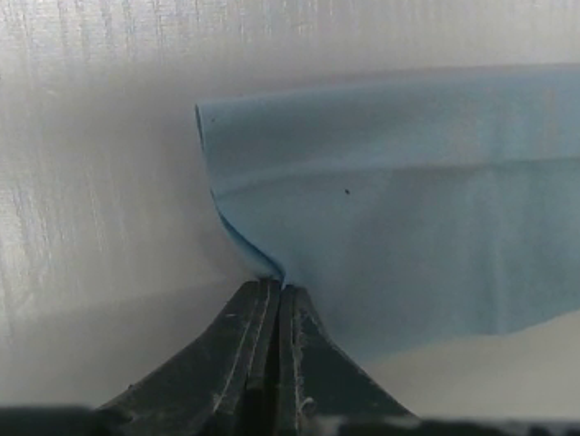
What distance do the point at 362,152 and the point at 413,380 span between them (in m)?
0.065

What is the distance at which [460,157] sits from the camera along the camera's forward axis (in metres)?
0.154

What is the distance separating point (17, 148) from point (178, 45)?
0.131 ft

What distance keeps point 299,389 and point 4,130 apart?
8.7 cm

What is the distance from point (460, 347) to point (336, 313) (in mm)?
38

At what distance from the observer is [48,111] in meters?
0.133

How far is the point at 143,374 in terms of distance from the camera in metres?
0.153

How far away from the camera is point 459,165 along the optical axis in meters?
0.155

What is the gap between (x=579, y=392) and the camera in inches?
7.19

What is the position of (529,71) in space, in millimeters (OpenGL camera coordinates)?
(58, 36, -155)

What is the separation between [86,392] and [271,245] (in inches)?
2.20

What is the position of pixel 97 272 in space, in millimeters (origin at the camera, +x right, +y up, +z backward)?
(-44, -12, -144)

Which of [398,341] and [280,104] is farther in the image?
[398,341]

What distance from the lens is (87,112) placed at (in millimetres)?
135

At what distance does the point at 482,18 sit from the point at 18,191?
112 millimetres

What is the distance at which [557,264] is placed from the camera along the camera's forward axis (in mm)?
169

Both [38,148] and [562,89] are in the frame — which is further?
[562,89]

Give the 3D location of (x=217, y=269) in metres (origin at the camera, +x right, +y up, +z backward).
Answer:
(-0.017, -0.012, -0.150)

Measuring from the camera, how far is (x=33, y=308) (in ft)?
0.467

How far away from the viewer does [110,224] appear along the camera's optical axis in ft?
0.466
